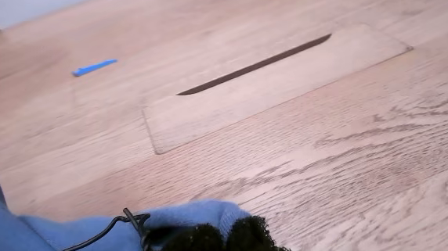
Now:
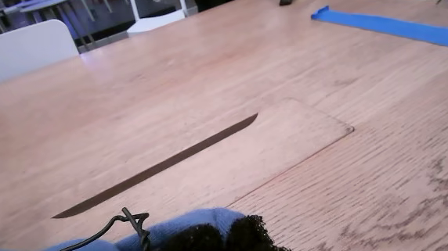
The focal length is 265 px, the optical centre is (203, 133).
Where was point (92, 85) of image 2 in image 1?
[177, 5]
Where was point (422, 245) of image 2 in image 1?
[445, 117]
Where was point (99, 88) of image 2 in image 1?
[184, 8]
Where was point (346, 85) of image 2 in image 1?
[413, 15]
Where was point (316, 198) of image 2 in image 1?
[375, 89]
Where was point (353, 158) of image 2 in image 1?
[408, 67]
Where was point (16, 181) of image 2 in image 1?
[140, 72]
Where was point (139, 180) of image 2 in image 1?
[236, 75]
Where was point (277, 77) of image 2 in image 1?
[351, 5]
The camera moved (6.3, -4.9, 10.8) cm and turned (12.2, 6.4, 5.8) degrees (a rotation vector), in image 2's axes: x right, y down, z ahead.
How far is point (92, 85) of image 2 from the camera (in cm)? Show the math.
In image 1: (177, 5)
Lens distortion: small
Without the rotation = (177, 5) rotated by (-12.2, -6.4, -5.8) degrees = (140, 72)
Disparity in x = 140 - 92 = 48 px
Pixels from centre = 140 - 203 = -63 px
Depth = (focal length * move right - pixels from centre * move ahead) / disparity = (265 * 6.3 - (-63) * 10.8) / 48 = (1669.5 - (-680.4)) / 48 = 2349.9 / 48 = 49.0 cm
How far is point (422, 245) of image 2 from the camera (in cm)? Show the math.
In image 1: (445, 117)
Lens distortion: small
Without the rotation = (445, 117) rotated by (-12.2, -6.4, -5.8) degrees = (396, 152)
Disparity in y = 152 - 245 = -93 px
Pixels from centre = 152 - 133 = 19 px
Depth = (focal length * move down - pixels from centre * move ahead) / disparity = (265 * (-4.9) - 19 * 10.8) / (-93) = (-1298.5 - 205.2) / (-93) = -1503.7 / (-93) = 16.2 cm
